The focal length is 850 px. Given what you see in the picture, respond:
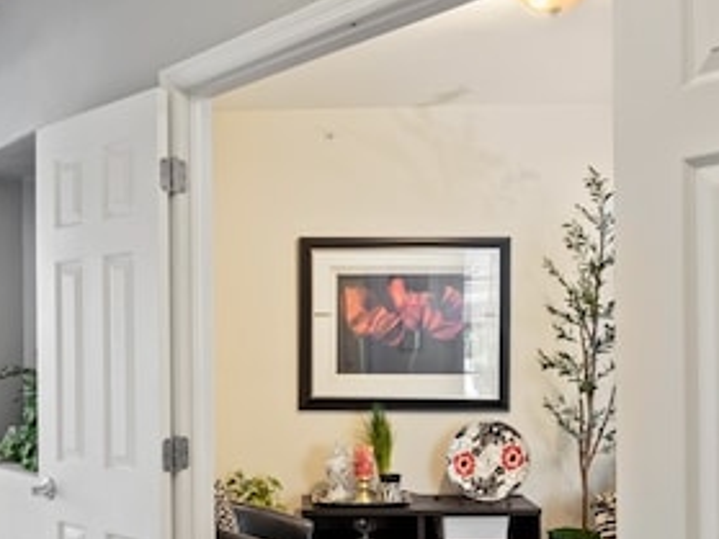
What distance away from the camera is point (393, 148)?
16.0 ft

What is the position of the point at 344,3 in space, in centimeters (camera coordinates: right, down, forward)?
(-4, -54, 184)

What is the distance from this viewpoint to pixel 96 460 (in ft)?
7.62

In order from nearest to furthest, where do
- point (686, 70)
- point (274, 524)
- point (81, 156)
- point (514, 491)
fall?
point (686, 70) → point (81, 156) → point (274, 524) → point (514, 491)

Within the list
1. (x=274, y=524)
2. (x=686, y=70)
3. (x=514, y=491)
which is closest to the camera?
(x=686, y=70)

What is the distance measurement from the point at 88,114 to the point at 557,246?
3.05m

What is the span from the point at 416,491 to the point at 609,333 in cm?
133

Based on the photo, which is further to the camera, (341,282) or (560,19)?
(341,282)

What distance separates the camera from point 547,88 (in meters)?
4.65

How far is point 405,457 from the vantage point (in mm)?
4678

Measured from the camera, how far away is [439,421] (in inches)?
186

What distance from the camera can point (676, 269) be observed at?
124 cm

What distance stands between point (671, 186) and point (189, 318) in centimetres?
135

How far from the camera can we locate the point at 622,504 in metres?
1.29

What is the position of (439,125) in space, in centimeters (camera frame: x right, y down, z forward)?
(42, -78, 490)

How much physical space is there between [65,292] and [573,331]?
3084 mm

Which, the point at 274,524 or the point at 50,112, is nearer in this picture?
the point at 50,112

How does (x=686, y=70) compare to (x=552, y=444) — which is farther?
(x=552, y=444)

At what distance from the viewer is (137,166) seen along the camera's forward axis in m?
2.27

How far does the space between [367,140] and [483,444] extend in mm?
1792

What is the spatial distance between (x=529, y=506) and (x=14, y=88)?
308 centimetres

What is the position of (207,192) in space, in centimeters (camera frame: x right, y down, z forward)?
(-42, -21, 232)

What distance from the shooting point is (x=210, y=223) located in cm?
233
